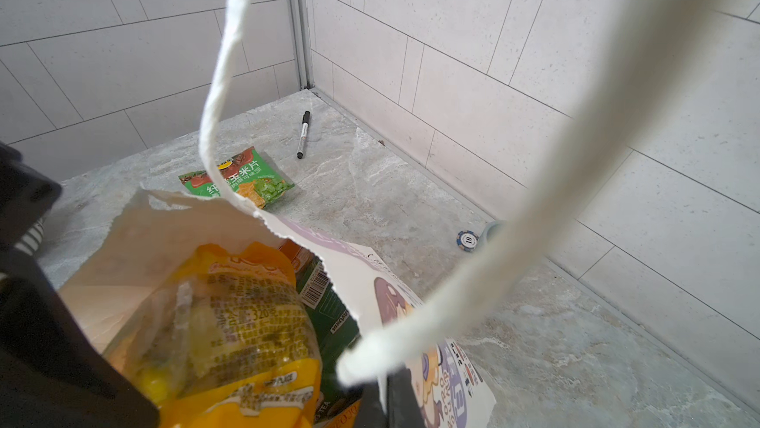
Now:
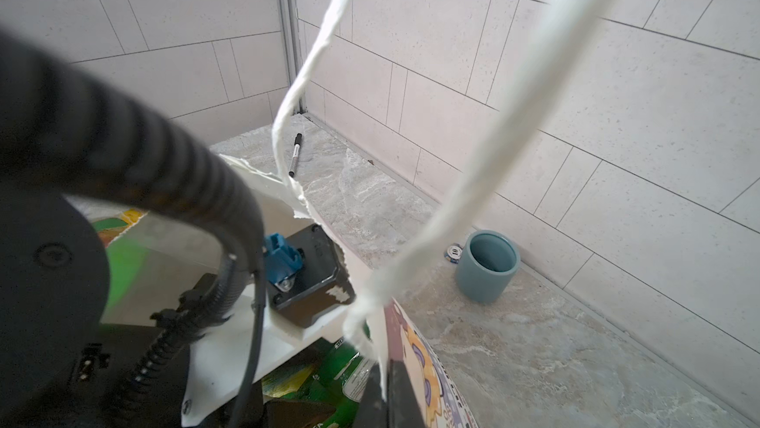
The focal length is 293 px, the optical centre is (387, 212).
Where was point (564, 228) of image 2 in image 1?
[584, 219]
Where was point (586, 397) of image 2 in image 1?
[600, 391]
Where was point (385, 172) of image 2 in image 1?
[396, 154]
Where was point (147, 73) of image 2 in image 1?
[147, 44]
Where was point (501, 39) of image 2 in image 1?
[530, 13]
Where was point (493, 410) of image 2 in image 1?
[506, 403]
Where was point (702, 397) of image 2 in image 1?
[717, 393]
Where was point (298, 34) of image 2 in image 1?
[305, 1]
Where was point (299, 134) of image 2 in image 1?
[307, 112]
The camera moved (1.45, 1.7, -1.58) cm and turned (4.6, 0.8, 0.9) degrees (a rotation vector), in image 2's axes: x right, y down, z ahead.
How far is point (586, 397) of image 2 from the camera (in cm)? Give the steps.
Same point in image 1: (600, 391)
Lens distortion: small, but non-square pixels can throw off triangulation
Estimated depth: about 37.0 cm
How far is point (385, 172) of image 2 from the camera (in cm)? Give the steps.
Same point in image 1: (396, 154)
Lens distortion: small
Corrected for the turn = (396, 154) rotated by (-4.6, -0.8, -0.9) degrees = (391, 178)
Parallax in x = 391 - 385 = 6 px, too small to triangulate
Estimated depth: about 63.6 cm
